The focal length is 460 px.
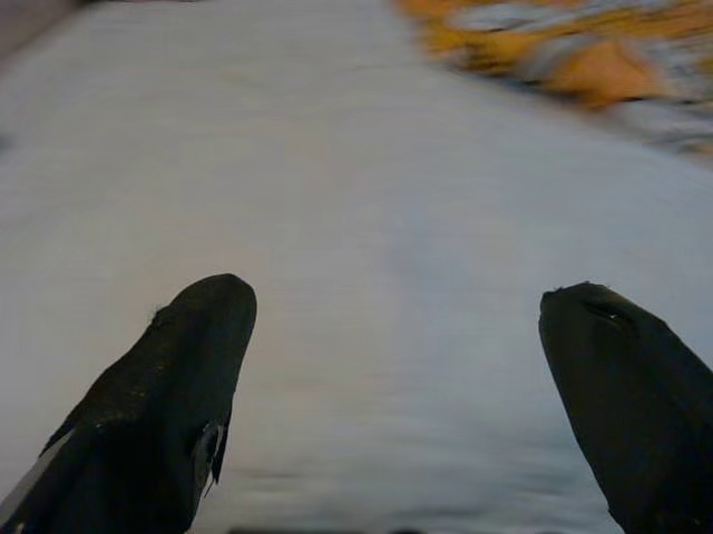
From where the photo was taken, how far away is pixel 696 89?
0.51 m

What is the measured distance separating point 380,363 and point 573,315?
0.829 feet

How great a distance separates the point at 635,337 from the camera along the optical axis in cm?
7.3

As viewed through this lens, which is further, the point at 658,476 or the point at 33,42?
the point at 33,42

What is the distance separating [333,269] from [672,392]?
1.108 ft

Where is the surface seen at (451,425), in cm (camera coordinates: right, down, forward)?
(6.2, 10.6, 31.4)

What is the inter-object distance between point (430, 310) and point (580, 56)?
411 mm

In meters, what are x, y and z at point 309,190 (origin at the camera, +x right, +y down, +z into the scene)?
(-0.054, -0.084, 0.477)

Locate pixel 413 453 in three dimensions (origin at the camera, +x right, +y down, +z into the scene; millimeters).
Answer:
(36, 124, 309)

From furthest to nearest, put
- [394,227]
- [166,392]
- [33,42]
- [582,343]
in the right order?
[33,42] > [394,227] > [582,343] > [166,392]

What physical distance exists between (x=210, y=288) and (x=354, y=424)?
24.3 cm

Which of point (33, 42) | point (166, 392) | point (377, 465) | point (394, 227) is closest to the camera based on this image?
point (166, 392)

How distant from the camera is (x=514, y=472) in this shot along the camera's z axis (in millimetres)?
312

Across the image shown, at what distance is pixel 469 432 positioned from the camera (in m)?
0.31

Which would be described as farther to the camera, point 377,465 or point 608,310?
point 377,465

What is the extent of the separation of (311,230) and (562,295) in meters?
0.35

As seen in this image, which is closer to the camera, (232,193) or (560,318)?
(560,318)

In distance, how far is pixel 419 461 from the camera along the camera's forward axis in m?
0.31

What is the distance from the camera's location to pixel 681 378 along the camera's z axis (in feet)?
0.21

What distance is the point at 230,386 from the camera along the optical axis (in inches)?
3.47

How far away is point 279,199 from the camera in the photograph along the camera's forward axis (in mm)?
467

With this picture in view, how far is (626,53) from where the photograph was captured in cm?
53.0

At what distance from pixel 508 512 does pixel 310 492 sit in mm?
137
